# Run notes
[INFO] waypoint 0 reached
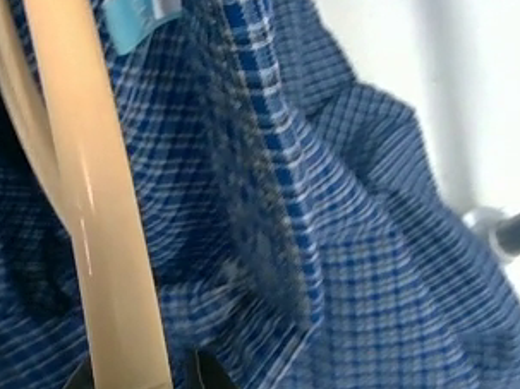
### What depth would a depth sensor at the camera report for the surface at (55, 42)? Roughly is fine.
12 centimetres

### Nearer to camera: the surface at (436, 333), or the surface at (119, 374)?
the surface at (119, 374)

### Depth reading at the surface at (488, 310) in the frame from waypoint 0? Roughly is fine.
40 centimetres

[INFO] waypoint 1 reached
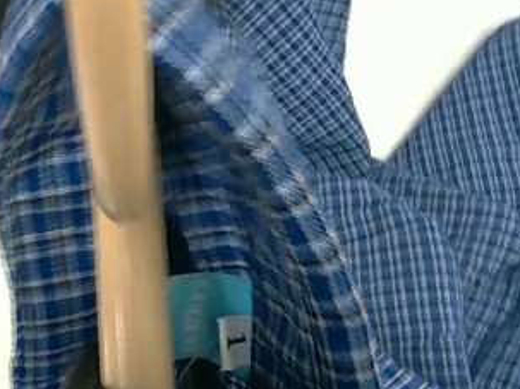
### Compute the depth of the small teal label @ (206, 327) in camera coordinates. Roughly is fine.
13 centimetres

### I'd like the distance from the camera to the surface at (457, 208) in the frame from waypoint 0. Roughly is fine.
51 centimetres

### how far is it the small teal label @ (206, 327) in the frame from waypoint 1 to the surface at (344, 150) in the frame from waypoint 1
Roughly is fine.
25 centimetres

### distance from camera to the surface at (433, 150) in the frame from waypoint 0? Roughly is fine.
51 centimetres

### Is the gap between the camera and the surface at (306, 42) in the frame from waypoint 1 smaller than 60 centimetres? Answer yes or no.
yes

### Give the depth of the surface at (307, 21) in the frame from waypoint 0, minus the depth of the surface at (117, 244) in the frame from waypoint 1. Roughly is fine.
38 centimetres

